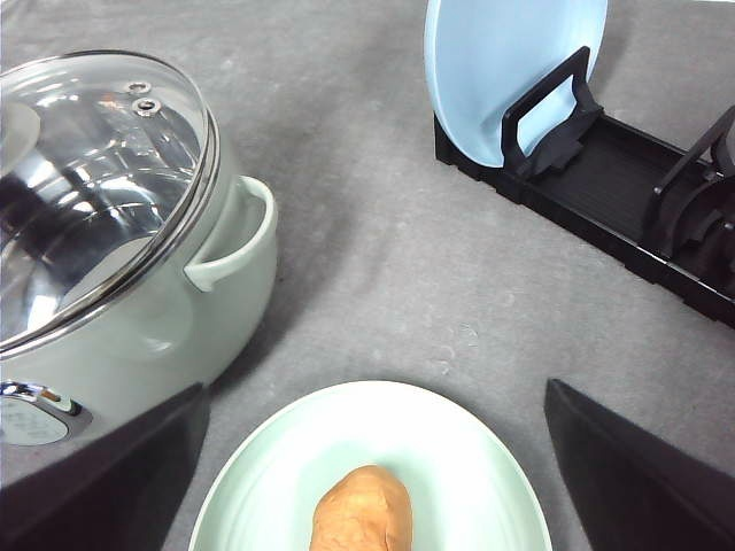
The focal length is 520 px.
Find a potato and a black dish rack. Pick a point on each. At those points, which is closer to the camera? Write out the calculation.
Potato: at (363, 515), depth ≈ 26.2 cm
Black dish rack: at (655, 206), depth ≈ 34.2 cm
Comparison: 26.2 < 34.2
Closer to the camera: potato
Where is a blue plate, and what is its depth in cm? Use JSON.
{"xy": [488, 48], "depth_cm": 40.3}
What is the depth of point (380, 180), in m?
0.473
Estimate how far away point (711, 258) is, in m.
0.359
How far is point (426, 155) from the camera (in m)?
0.484
